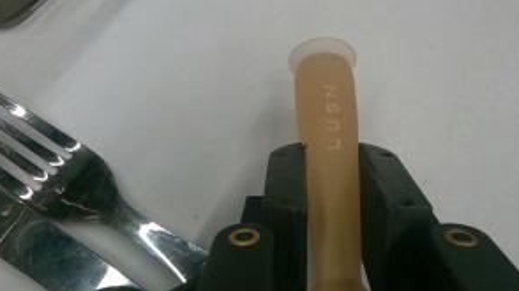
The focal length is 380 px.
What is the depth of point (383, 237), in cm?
7.2
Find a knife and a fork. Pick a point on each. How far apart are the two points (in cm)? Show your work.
Knife: pixel (23, 237), depth ≈ 11.1 cm
Fork: pixel (78, 194), depth ≈ 12.0 cm
Difference in the image plane ≈ 1.6 cm
Depth difference = 12.0 - 11.1 = 0.9 cm
Distance = sqrt(difference in the image plane^2 + depth difference^2) = sqrt(1.6^2 + 0.9^2) = 1.8 cm
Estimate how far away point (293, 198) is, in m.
0.07
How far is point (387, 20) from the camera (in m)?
0.17
